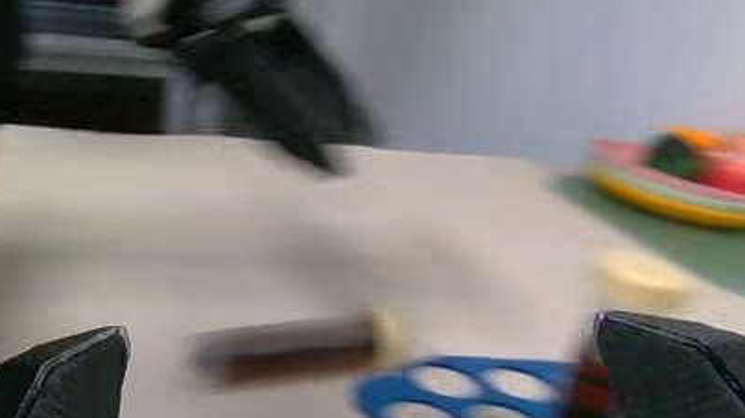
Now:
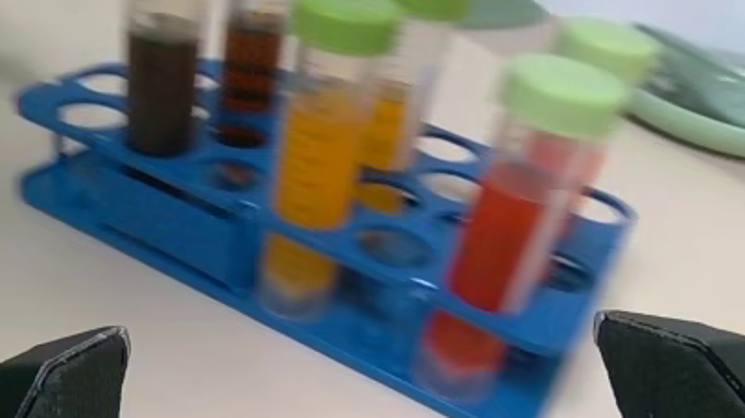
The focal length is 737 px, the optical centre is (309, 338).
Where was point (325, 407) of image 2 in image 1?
out of view
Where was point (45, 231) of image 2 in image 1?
out of view
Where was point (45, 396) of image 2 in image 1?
on the gripper
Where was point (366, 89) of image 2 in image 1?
out of view
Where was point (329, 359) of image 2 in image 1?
out of view
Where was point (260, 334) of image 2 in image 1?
out of view
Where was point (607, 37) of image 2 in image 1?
out of view
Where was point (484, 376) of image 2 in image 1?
out of view
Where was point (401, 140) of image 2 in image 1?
out of view
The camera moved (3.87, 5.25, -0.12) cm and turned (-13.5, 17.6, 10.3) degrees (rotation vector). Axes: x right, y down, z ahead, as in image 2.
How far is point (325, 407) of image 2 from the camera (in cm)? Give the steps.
In image 1: out of view, so can't triangulate
Depth ≈ 25.5 cm
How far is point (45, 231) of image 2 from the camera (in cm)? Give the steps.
In image 1: out of view, so can't triangulate
Depth ≈ 30.1 cm
